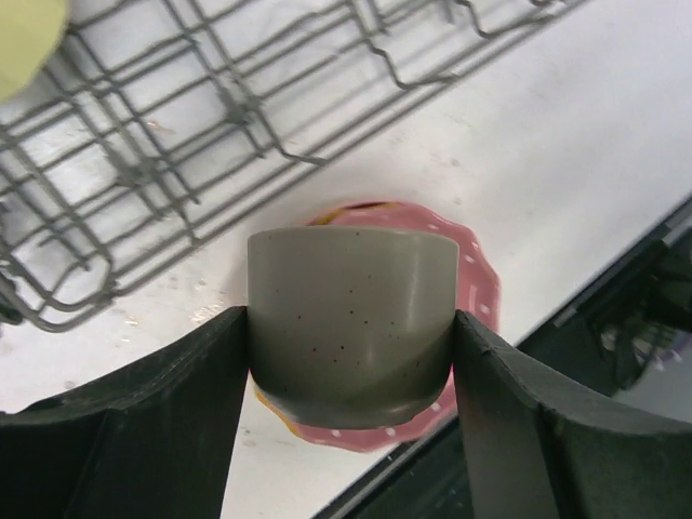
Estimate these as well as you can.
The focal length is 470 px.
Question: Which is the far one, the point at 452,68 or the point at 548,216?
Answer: point at 548,216

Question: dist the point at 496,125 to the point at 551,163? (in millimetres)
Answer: 78

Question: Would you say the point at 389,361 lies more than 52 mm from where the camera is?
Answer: Yes.

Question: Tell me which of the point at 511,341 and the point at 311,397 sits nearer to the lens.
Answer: point at 311,397

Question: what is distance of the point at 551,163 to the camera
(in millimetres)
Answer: 452

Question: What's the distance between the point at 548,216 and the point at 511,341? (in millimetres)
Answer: 134

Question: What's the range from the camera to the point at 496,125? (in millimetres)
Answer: 419

